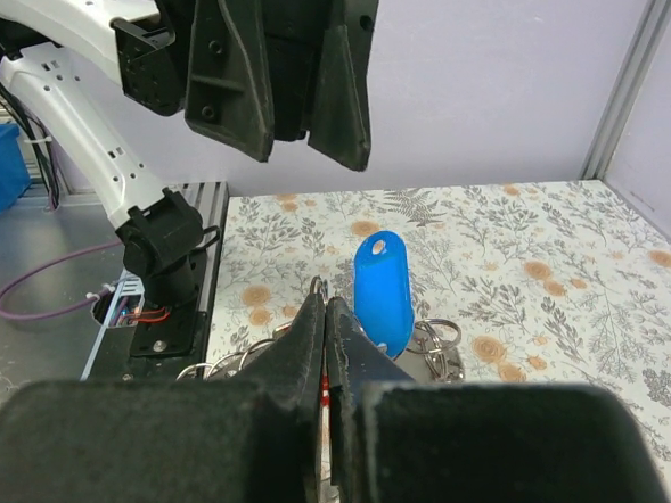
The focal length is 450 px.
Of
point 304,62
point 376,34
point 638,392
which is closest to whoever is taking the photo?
point 304,62

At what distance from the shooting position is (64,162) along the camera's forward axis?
769mm

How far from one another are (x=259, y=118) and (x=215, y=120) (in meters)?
0.058

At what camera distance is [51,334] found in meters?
0.541

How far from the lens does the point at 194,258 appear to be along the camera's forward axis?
2.105 ft

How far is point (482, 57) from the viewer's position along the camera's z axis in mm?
747

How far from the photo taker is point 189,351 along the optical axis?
0.521 m

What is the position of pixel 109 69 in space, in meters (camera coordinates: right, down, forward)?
(-0.179, -0.144, 0.347)

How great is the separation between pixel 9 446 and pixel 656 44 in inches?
37.82

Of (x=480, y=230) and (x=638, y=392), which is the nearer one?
(x=638, y=392)

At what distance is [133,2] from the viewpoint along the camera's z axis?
343 millimetres

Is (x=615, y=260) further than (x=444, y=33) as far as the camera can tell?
No

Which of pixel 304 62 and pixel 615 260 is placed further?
pixel 615 260

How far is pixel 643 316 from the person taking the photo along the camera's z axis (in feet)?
1.897

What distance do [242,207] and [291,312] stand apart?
10.67 inches

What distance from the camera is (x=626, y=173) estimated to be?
832mm

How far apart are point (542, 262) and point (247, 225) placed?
1.508 feet

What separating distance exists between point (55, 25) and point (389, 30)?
494mm

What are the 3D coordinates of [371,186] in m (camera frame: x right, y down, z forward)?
(0.071, -0.129, 0.878)

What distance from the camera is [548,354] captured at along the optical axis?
1.737ft

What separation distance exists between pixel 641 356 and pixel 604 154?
48.3 cm

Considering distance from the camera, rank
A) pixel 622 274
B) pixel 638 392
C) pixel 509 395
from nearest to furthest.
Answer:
pixel 509 395 < pixel 638 392 < pixel 622 274

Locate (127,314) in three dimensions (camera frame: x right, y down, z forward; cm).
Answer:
(-27.0, 8.2, 57.1)
